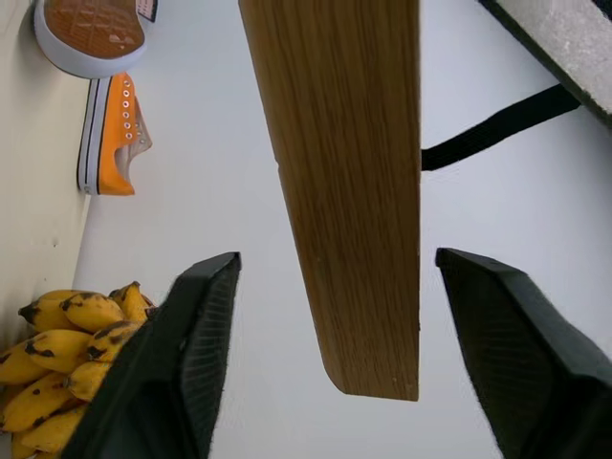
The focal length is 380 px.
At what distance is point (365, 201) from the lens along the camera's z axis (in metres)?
0.095

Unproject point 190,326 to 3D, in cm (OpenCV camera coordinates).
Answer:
(-1.9, 1.7, 6.5)

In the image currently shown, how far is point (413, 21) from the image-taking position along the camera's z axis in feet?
0.231

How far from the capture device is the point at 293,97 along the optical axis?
3.35 inches

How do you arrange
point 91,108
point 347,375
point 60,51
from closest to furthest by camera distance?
point 347,375, point 60,51, point 91,108

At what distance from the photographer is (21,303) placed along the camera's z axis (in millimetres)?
389

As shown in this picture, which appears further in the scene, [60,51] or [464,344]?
[60,51]

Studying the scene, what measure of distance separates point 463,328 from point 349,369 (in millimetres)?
55

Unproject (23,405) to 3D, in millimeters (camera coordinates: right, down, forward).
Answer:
(-234, 149, 314)

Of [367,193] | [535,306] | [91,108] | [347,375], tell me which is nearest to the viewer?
[535,306]

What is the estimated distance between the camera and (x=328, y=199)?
96 millimetres

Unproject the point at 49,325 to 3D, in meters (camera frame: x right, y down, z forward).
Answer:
(-0.236, 0.091, 0.350)

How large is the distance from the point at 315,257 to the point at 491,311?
0.155 ft

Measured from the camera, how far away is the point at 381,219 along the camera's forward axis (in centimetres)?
9.6

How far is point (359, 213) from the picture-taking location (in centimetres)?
9.7

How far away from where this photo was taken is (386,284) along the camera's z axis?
10.8cm

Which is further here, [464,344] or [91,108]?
[91,108]

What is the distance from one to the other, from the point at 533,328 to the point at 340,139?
5.4 cm

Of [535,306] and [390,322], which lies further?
[390,322]

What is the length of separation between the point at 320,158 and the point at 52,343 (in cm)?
33.7

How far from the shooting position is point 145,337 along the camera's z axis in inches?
2.59

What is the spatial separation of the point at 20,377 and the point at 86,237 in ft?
1.021

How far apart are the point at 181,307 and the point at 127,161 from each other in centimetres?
57.1
